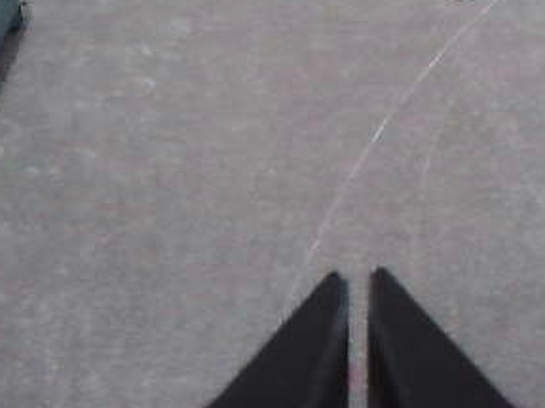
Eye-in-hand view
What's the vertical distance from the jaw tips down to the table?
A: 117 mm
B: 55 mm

A

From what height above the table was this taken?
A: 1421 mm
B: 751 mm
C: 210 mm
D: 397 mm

C

